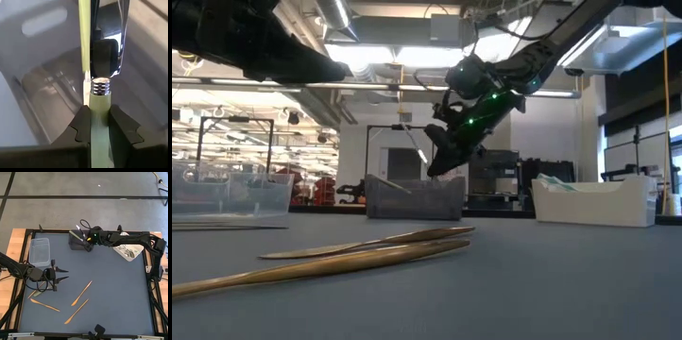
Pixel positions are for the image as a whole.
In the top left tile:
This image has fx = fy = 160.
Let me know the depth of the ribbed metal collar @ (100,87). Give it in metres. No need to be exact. I'd say 0.10 m.
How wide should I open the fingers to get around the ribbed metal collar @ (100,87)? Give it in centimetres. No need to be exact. My estimate is 1 cm.
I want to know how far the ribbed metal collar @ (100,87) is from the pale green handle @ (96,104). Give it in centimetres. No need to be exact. Just about 1 cm.
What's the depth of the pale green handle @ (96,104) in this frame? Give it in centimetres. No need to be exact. I'd say 10 cm.
